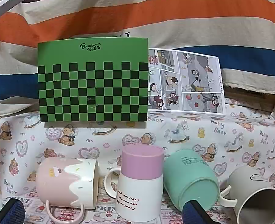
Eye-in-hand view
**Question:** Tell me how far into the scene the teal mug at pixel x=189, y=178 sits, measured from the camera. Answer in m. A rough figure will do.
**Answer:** 0.25 meters

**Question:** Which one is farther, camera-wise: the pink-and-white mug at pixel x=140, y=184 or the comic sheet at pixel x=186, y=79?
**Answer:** the comic sheet

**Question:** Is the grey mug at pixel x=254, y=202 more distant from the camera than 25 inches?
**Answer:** no

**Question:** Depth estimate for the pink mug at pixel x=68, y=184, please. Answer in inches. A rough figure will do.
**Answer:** 9 inches

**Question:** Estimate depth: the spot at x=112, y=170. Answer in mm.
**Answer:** 305 millimeters

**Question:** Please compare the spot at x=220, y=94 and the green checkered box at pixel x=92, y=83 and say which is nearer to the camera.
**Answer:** the green checkered box at pixel x=92, y=83

